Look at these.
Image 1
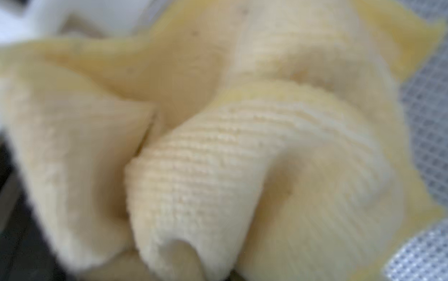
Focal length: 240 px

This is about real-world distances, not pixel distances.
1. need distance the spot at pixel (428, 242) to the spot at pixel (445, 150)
3.4 centimeters
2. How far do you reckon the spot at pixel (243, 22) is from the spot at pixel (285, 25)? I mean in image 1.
1.0 centimeters
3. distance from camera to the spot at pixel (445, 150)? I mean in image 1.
9.1 centimeters
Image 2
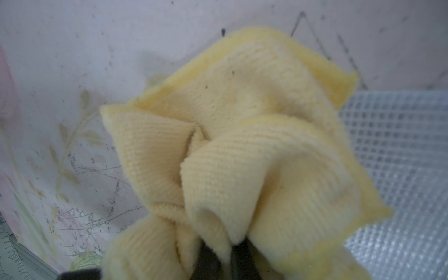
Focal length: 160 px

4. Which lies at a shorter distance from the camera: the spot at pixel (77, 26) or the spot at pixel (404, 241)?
the spot at pixel (404, 241)
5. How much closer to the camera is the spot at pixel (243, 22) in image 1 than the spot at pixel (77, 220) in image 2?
14.4 centimeters
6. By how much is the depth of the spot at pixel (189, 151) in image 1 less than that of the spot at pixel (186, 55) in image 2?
3.0 centimeters
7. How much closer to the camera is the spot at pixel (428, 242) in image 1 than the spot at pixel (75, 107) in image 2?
3.0 centimeters
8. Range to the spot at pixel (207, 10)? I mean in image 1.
5.8 centimeters
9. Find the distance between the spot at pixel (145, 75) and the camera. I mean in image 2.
9.8 centimeters
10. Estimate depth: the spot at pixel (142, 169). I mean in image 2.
6.8 centimeters
